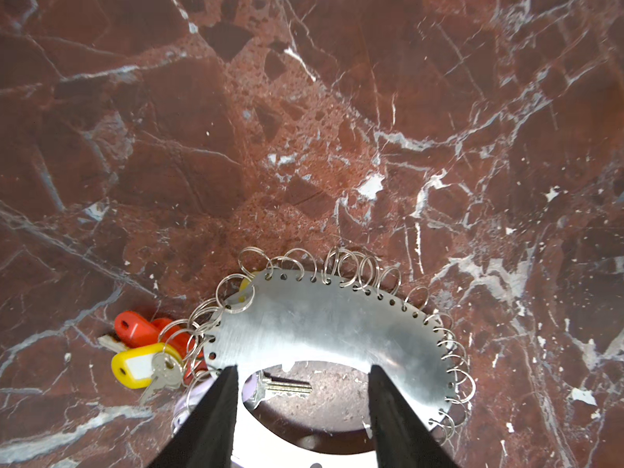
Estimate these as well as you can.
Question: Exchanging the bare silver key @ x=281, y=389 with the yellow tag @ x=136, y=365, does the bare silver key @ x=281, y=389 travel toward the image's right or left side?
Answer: left

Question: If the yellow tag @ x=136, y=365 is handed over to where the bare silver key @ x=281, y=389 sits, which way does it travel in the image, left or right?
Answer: right

